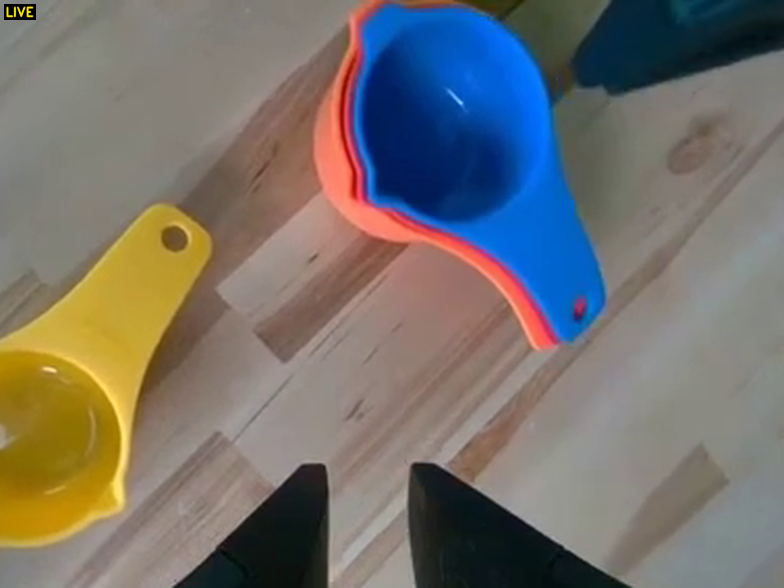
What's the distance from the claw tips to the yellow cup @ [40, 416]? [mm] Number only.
198
